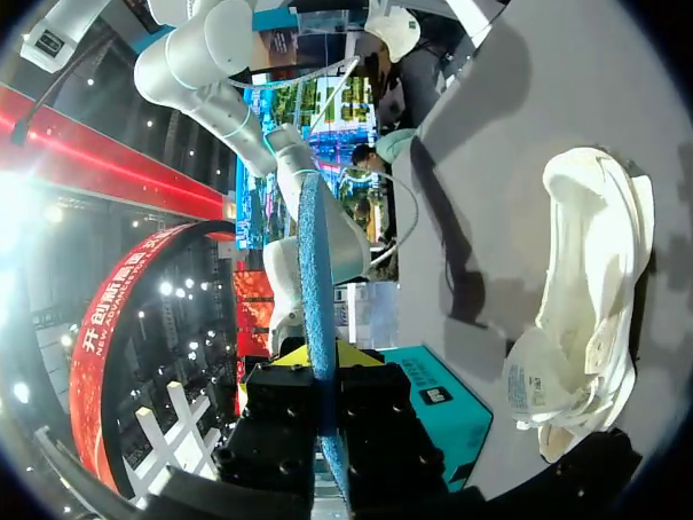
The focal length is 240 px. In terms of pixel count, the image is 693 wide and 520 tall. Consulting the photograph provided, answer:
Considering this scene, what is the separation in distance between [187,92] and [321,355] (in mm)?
429

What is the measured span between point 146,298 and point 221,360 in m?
3.324

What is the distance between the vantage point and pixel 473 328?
397mm

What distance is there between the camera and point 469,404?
336mm

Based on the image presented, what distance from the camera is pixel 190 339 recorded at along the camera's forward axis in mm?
5260

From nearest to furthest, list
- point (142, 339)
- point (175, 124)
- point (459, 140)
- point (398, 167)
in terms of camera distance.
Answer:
point (459, 140), point (398, 167), point (142, 339), point (175, 124)

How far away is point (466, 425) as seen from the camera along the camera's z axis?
289 mm

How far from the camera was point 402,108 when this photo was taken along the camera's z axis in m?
2.469

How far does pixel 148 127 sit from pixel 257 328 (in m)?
6.256

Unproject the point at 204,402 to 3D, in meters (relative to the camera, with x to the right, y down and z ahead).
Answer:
(-3.778, 3.917, 4.896)

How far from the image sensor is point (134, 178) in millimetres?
3114

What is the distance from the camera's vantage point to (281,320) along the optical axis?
0.319 meters

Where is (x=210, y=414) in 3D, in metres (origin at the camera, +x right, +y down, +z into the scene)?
(-3.963, 4.631, 5.272)

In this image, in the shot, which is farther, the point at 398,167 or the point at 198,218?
the point at 198,218

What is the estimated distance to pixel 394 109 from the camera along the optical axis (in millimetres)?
2716

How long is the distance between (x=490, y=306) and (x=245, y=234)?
7.150 feet

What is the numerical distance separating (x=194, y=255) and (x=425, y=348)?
6604mm

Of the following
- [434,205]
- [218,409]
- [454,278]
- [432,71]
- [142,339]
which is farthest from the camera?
[218,409]

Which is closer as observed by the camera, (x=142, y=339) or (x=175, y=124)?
(x=142, y=339)

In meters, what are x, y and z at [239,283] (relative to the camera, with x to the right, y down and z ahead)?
(-3.140, 0.712, 6.684)

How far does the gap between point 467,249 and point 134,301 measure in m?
5.656

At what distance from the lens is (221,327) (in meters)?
6.467
